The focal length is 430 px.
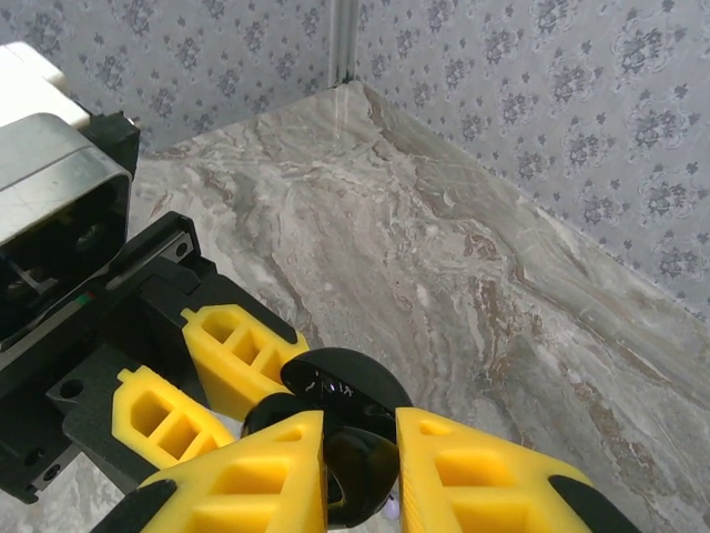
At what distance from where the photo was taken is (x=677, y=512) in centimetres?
39.2

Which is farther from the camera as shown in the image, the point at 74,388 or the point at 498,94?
the point at 498,94

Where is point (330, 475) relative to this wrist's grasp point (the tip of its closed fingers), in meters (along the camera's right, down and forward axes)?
(-0.007, 0.010, 0.000)

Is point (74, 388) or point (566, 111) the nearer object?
point (74, 388)

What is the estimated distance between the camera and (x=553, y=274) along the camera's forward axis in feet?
1.838

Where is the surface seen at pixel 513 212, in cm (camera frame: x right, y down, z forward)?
(22.8, -7.9, 63.0)

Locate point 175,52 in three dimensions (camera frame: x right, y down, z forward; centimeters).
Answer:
(-27.3, -32.4, 64.9)

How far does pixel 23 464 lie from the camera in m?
0.141

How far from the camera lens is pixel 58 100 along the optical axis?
0.362ft

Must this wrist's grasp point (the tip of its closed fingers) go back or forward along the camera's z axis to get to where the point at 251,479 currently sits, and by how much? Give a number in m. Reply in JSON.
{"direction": "back", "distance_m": 0.021}

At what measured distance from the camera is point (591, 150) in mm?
565

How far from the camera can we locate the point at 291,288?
20.34 inches

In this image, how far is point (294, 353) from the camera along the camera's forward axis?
0.494 feet

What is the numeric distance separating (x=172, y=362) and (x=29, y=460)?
5.3cm

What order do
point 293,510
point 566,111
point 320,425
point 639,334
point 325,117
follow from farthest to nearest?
1. point 325,117
2. point 566,111
3. point 639,334
4. point 320,425
5. point 293,510

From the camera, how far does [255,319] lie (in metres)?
0.152

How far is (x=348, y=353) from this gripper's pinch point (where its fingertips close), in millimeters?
40

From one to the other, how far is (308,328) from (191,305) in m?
0.343

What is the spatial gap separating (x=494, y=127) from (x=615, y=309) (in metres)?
0.318

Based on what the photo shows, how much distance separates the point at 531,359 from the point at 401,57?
0.552 m

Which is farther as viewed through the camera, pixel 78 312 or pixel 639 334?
pixel 639 334

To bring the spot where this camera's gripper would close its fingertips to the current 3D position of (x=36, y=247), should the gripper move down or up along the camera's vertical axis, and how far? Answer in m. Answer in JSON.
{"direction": "up", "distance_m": 0.040}

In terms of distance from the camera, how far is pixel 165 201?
1.942 feet

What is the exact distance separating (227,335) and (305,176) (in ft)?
1.703

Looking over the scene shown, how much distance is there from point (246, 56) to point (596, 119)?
55.0 centimetres

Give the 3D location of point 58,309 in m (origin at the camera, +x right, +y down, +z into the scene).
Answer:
(-0.094, 0.013, 0.136)

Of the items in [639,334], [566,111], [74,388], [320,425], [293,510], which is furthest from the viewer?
[566,111]
